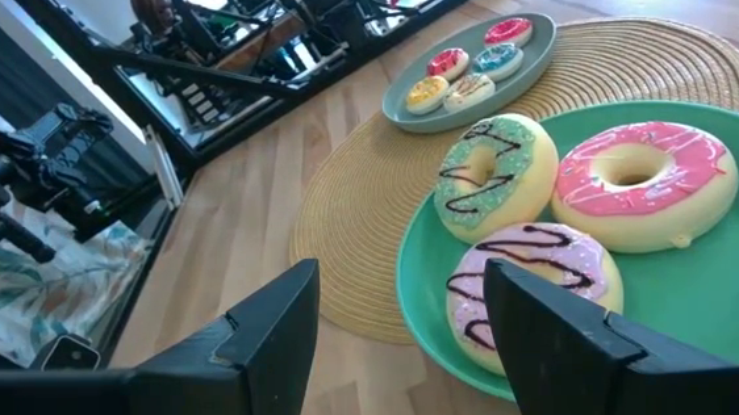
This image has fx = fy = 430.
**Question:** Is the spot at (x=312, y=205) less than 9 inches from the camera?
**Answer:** No.

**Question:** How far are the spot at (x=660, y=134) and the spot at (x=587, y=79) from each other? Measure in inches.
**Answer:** Roughly 5.8 inches in a straight line.

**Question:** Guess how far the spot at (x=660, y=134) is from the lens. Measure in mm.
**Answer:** The camera is 217 millimeters from the spot at (x=660, y=134).

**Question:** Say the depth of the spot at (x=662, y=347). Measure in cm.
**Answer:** About 6.3 centimeters.

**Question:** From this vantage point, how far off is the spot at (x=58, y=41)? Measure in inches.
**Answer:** Depth: 24.5 inches.

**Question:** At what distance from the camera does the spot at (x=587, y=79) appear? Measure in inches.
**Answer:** About 13.6 inches from the camera.

